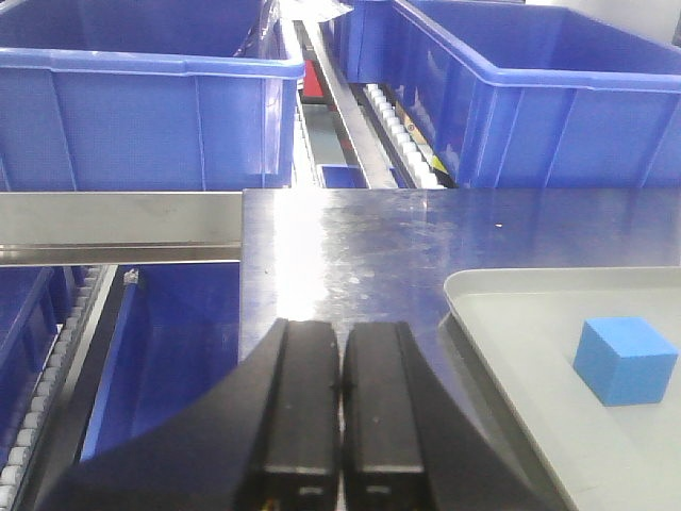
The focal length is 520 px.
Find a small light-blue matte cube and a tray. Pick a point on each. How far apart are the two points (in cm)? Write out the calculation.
Small light-blue matte cube: pixel (625, 361), depth ≈ 28.4 cm
Tray: pixel (611, 458), depth ≈ 27.0 cm
Gap across the image ≈ 4.8 cm
Depth gap = 28.4 − 27.0 = 1.4 cm
Straight-line distance = √(gap across the image² + depth gap²) = √(4.8² + 1.4²) = 5.0 cm
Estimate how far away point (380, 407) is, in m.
0.086
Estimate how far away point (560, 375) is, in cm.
32.3
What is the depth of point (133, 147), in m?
0.559
